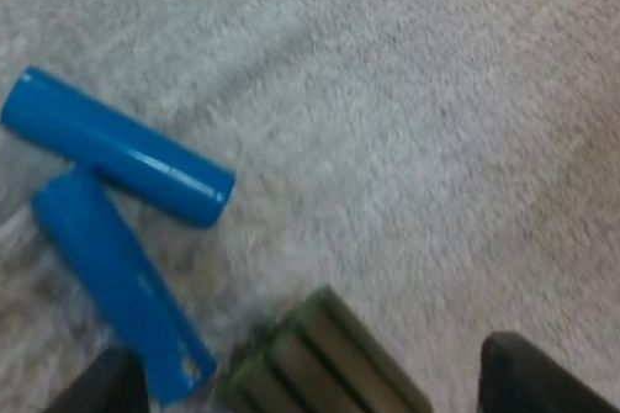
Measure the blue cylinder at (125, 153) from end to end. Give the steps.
True size ≈ 6.4 cm
Edges: (11, 92), (223, 206)
Apparent size = √((223 − 11)² + (206 − 92)²) = 241 px
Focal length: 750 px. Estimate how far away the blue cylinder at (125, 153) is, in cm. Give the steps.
Distance = focal length × true size / apparent size = 750 × 6.4 / 241 = 19.9 cm
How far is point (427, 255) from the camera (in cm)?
23.9
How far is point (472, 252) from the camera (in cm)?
24.4
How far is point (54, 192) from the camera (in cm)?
19.6
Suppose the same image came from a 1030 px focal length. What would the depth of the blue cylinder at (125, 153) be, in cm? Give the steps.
Distance = focal length × true size / apparent size = 1030 × 6.4 / 241 = 27.4 cm
